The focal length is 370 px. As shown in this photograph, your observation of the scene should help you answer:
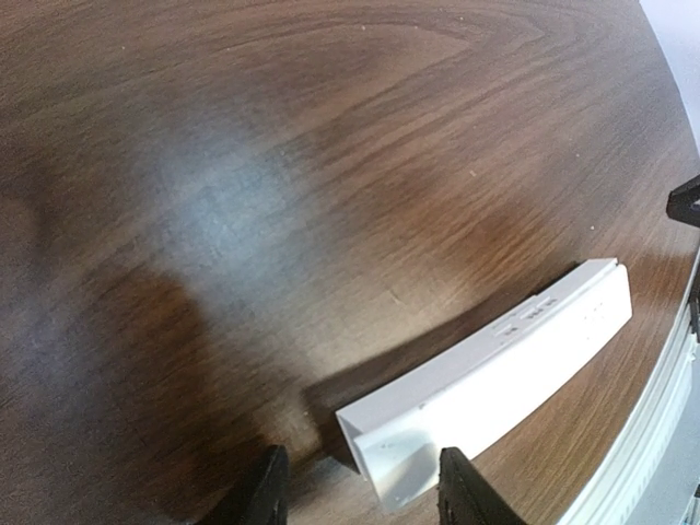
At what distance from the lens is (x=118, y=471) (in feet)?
0.26

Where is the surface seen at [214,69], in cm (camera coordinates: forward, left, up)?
(9.5, 4.4, 6.3)

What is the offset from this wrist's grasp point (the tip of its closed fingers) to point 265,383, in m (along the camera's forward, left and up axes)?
(0.008, 0.028, 0.021)

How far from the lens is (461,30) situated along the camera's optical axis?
14.1 cm

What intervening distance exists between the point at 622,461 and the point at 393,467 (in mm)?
251

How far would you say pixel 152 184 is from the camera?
0.09 metres

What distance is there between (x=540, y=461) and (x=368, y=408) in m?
0.12

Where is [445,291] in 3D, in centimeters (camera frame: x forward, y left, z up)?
(13.1, -3.1, -0.6)

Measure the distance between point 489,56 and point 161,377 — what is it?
0.19 m

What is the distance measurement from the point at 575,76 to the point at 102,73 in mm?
251

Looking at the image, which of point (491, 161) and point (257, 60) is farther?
point (491, 161)

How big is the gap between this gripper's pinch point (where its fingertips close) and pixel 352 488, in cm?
2.9

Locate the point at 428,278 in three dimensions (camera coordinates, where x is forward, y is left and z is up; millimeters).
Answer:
(127, -24, -2)

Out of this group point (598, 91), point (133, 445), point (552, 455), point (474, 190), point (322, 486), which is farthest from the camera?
point (598, 91)

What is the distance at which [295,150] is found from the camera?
0.351 ft

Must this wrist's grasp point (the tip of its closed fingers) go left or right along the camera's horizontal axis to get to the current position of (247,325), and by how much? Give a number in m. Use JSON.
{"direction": "left", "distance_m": 0.033}

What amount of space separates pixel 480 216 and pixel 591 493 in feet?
0.71

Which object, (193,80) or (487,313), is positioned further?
(487,313)

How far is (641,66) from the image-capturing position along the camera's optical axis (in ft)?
0.87

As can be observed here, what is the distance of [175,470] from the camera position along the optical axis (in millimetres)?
88

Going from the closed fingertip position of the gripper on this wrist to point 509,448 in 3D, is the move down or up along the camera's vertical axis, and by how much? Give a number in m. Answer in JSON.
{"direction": "down", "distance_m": 0.028}

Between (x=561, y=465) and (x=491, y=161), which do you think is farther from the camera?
(x=561, y=465)

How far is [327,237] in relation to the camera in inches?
4.38

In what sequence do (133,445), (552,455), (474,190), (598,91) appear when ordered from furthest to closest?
(598,91), (552,455), (474,190), (133,445)

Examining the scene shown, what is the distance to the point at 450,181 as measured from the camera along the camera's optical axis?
133 mm

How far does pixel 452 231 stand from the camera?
13.3 centimetres

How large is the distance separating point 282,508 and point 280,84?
126 mm
